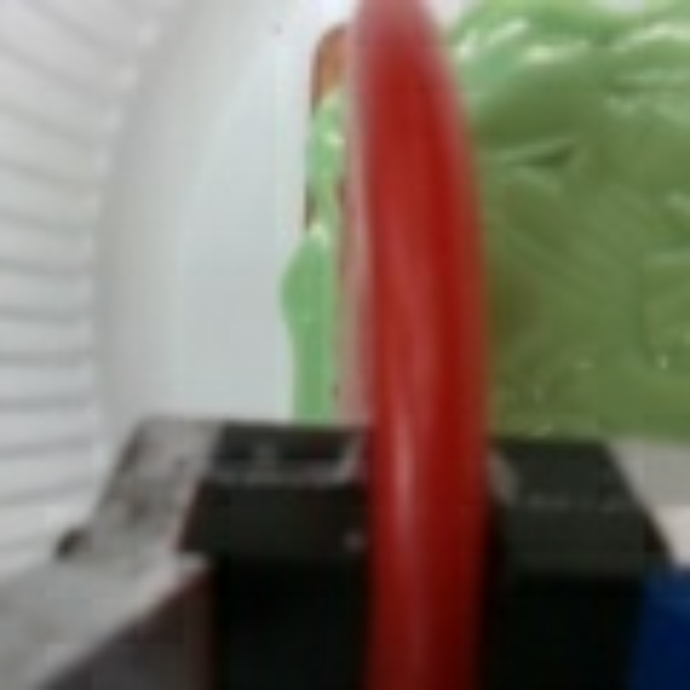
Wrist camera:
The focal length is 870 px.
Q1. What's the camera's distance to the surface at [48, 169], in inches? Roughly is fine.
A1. 6 inches

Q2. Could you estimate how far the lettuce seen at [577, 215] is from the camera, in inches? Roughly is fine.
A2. 4 inches

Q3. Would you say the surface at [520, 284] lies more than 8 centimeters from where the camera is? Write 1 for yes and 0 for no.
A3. 1

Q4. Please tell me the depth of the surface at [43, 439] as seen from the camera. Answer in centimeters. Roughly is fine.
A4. 16 centimeters

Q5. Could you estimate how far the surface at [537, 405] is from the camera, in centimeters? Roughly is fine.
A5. 11 centimeters

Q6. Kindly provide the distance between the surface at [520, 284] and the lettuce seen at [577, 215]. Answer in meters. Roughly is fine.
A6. 0.01 meters

